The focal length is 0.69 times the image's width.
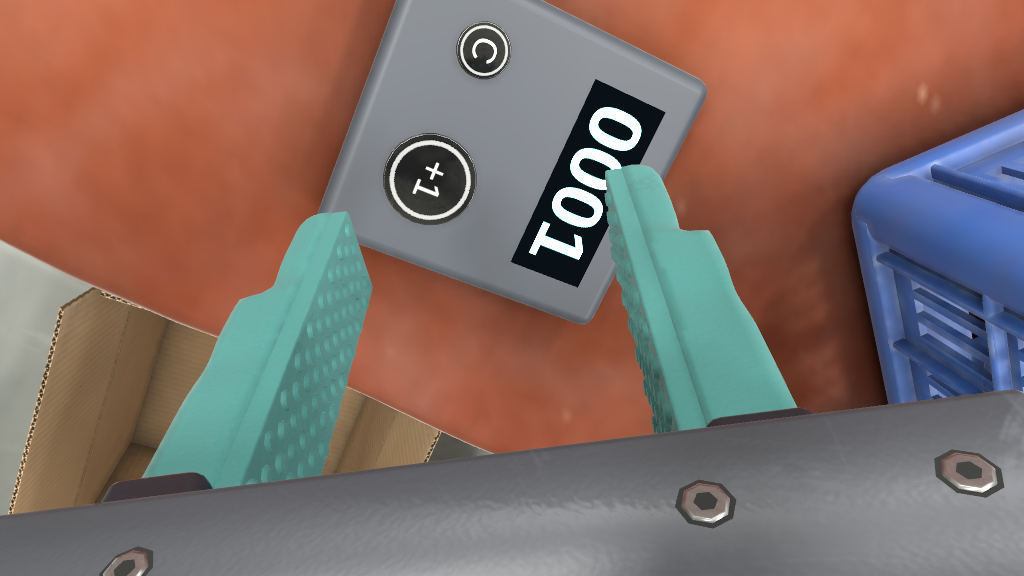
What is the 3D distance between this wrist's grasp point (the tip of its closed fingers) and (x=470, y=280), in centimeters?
11.0

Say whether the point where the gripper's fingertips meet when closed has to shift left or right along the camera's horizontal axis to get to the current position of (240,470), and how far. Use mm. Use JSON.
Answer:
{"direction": "left", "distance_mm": 28}

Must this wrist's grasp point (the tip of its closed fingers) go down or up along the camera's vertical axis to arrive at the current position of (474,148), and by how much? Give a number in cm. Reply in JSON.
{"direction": "up", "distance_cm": 3.5}

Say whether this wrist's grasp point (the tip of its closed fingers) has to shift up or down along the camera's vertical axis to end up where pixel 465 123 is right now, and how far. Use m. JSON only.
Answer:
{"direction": "up", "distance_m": 0.043}

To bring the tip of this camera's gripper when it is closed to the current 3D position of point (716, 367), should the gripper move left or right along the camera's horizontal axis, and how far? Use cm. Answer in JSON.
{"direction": "right", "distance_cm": 3.2}

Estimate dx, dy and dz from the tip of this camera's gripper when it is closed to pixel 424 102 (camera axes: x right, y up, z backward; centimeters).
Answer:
(-2.3, 4.9, -8.3)

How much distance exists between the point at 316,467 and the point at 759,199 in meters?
0.235

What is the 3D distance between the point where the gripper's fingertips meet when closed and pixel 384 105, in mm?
101

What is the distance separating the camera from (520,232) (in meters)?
0.257

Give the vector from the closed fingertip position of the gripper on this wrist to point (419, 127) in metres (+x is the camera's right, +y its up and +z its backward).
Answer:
(-0.025, 0.041, -0.086)

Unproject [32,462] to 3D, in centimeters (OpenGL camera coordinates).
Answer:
(-38.5, -14.0, -57.5)

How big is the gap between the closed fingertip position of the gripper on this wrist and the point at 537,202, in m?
0.104

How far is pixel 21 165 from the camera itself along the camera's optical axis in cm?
24.8

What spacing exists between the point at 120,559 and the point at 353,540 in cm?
2.1

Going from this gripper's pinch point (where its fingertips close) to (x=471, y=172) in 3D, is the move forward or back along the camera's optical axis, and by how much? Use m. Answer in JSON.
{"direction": "forward", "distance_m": 0.093}

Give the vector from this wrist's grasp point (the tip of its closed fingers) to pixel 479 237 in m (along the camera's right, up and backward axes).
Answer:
(-0.005, 0.006, -0.103)

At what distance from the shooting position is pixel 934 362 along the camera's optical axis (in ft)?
0.926

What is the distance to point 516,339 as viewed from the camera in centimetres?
30.2

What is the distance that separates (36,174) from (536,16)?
0.182 metres

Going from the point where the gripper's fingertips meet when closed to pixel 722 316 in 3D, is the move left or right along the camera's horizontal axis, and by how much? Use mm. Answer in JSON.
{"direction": "right", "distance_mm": 35}
